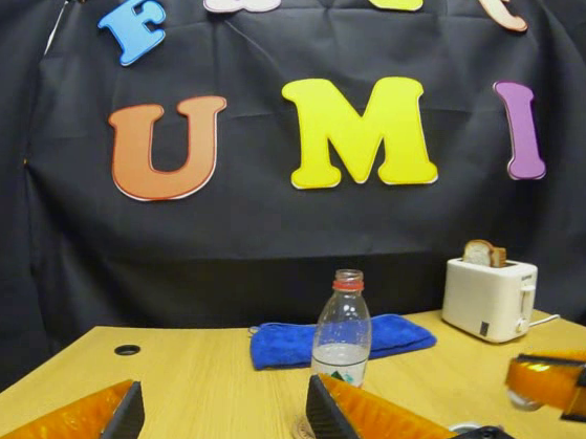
From the camera's viewpoint, is the round coaster @ x=301, y=435 closer in than the folded blue towel @ x=283, y=346?
[A] Yes [B] No
A
I'm trying to tell which is farther from the camera, the white toaster @ x=490, y=297 or the spot at pixel x=163, y=256.
[A] the spot at pixel x=163, y=256 [B] the white toaster @ x=490, y=297
A
Would the spot at pixel x=105, y=97 be more than 600 mm from the camera in this shot?
[A] Yes [B] No
A
